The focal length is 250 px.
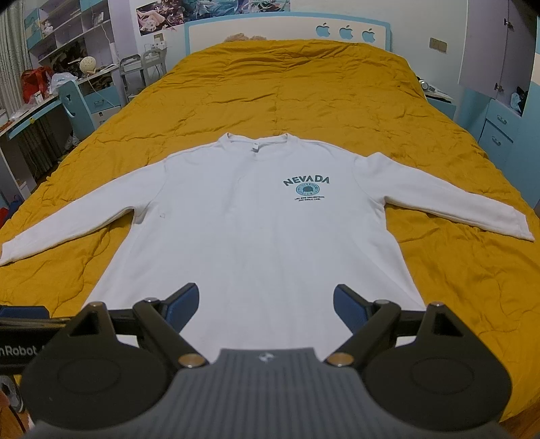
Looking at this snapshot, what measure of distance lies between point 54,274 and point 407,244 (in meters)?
0.670

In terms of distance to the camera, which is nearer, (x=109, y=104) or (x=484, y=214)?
(x=484, y=214)

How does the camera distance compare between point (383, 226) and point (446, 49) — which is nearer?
point (383, 226)

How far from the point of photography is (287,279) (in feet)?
1.169

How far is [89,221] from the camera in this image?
465 millimetres

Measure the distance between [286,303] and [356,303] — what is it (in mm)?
237

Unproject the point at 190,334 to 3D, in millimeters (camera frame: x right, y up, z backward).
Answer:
(-102, -140, -297)

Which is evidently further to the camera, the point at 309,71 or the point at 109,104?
the point at 109,104

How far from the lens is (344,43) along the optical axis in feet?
4.352

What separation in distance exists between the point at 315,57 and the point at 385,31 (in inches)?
26.18

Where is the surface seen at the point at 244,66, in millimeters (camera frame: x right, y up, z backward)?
(-152, 988, -1329)

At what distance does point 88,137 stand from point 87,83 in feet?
4.595

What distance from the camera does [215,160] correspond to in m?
0.606

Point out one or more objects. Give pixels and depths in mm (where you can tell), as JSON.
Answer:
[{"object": "mustard quilt", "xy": [287, 91], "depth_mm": 1063}, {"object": "blue drawer cabinet", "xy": [499, 132]}, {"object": "white headboard", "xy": [287, 28], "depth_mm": 1452}, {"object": "cluttered desk", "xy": [36, 104]}]

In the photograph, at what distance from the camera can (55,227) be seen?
1.454ft

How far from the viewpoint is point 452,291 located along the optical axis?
1.007ft

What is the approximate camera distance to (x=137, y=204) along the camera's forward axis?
0.488 m

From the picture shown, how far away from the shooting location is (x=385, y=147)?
2.028ft
